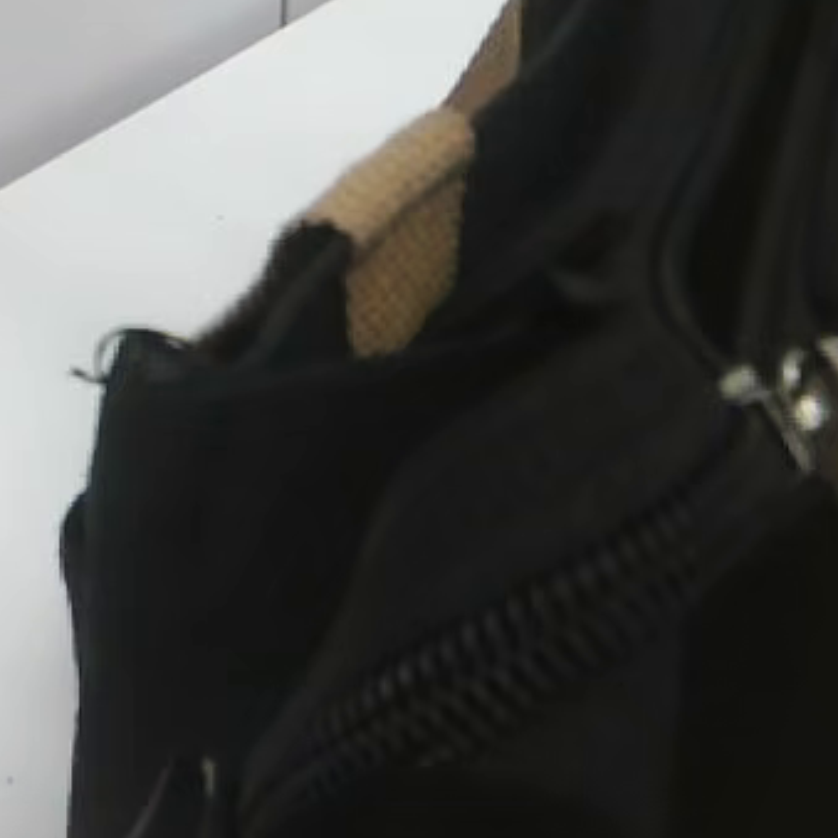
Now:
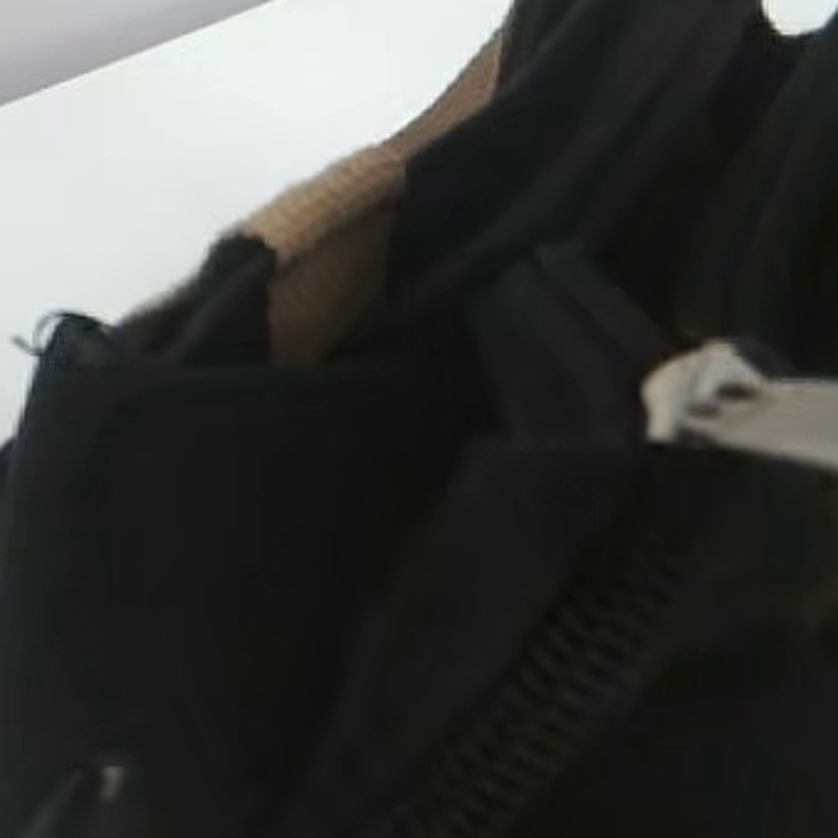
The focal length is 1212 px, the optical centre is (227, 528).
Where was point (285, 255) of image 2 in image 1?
[360, 238]
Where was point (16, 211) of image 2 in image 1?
[49, 283]
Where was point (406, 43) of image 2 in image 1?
[420, 57]
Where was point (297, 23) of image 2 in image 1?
[306, 55]
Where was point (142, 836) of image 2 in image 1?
on the gripper
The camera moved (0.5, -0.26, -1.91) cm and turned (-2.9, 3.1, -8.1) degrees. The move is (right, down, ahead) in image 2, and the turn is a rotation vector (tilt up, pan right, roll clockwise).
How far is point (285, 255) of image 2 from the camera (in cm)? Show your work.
Match in image 1: (360, 238)
Lens distortion: small
With the camera's turn undone = (360, 238) rotated by (2.9, -3.1, 8.1) degrees = (340, 192)
Shift in y = 192 - 255 = -63 px
Pixels from centre = 192 - 528 = -336 px
Depth = (focal length × move down - pixels from centre × move ahead) / shift = (1212 × (-0.26) - (-336) × (-1.91)) / (-63) = (-315.12 - 641.76) / (-63) = -956.88 / (-63) = 15.2 cm
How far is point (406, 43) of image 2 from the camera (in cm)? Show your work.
Match in image 1: (420, 57)
Lens distortion: small
With the camera's turn undone = (420, 57) rotated by (2.9, -3.1, 8.1) degrees = (426, 18)
Shift in y = 18 - 43 = -25 px
Pixels from centre = 18 - 528 = -510 px
Depth = (focal length × move down - pixels from centre × move ahead) / shift = (1212 × (-0.26) - (-510) × (-1.91)) / (-25) = (-315.12 - 974.1) / (-25) = -1289.22 / (-25) = 51.6 cm
